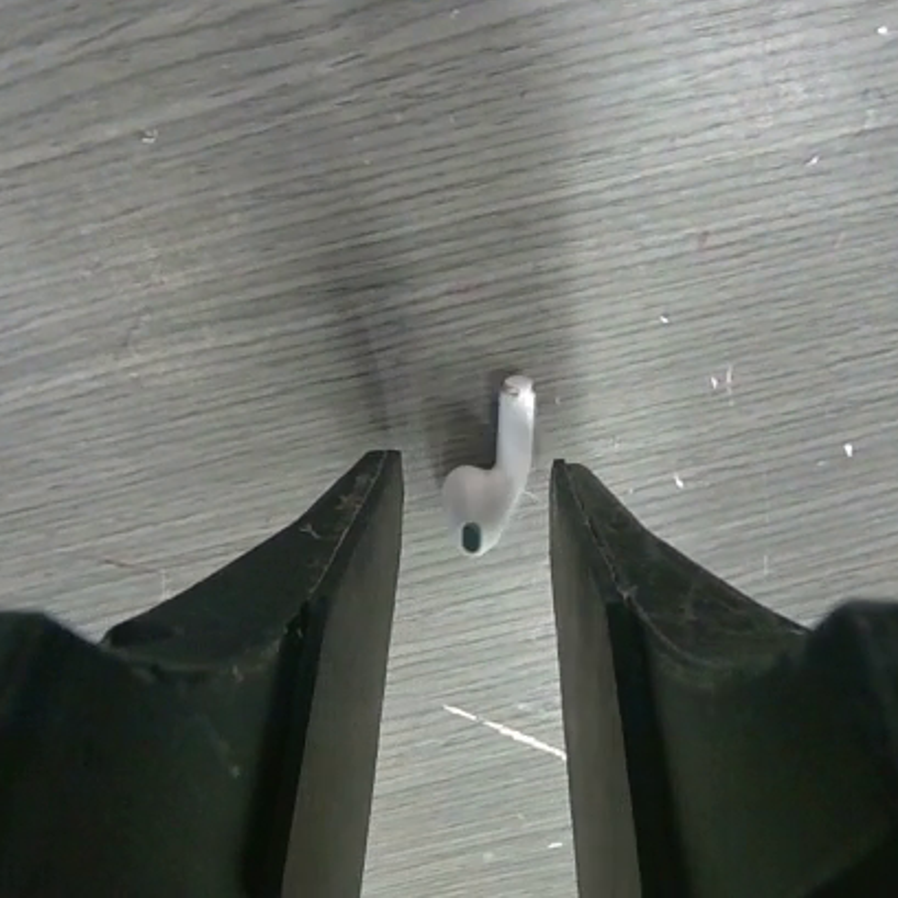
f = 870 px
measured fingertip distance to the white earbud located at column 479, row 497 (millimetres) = 14
